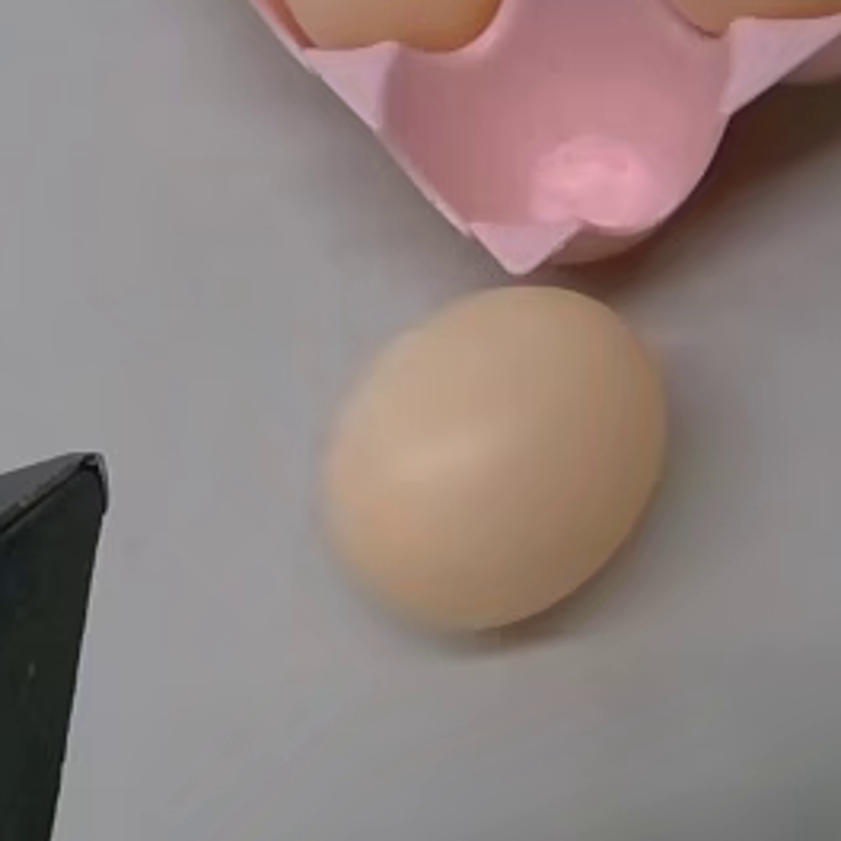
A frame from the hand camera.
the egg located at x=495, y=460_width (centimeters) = 4.4
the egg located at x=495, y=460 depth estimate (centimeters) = 14.3
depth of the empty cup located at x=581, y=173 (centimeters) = 19.3
